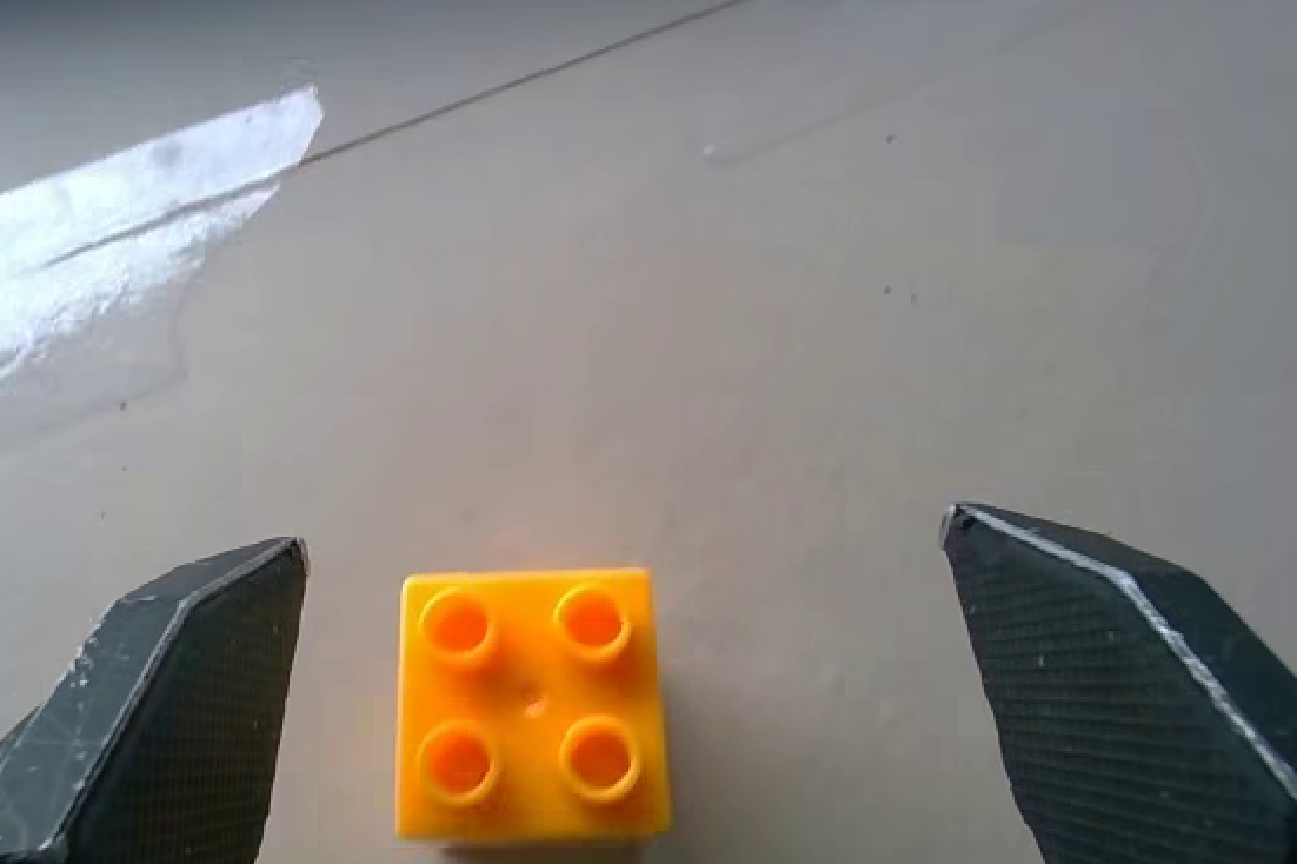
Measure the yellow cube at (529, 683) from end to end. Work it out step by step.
True size ≈ 3.2 cm
Endpoints: (526, 573), (534, 841)
Apparent size = sqrt((534 - 526)^2 + (841 - 573)^2) = 268 px
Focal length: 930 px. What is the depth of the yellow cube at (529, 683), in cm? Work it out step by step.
Distance from the camera = focal length * true size / apparent size = 930 * 3.2 / 268 = 11.1 cm
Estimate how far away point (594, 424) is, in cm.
16.9
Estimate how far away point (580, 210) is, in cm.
19.1
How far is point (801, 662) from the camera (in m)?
0.148
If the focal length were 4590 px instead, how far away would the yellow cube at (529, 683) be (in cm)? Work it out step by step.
Distance from the camera = focal length * true size / apparent size = 4590 * 3.2 / 268 = 54.8 cm
